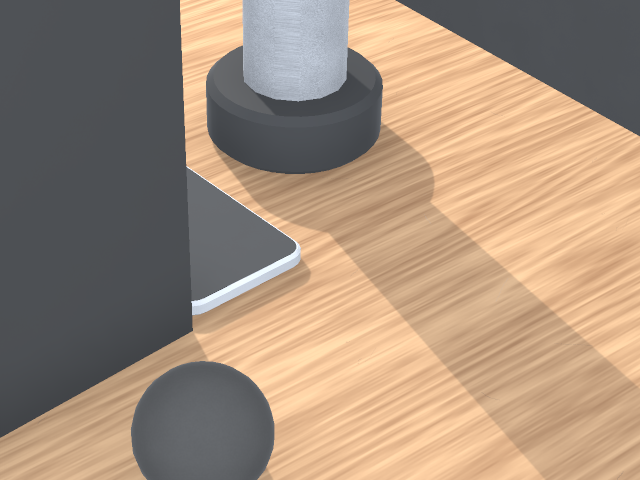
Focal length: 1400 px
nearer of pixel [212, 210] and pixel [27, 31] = pixel [27, 31]
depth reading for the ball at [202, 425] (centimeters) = 51.3
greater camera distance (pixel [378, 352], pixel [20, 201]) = pixel [378, 352]
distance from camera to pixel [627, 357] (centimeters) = 62.4
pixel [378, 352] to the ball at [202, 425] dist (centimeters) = 13.1
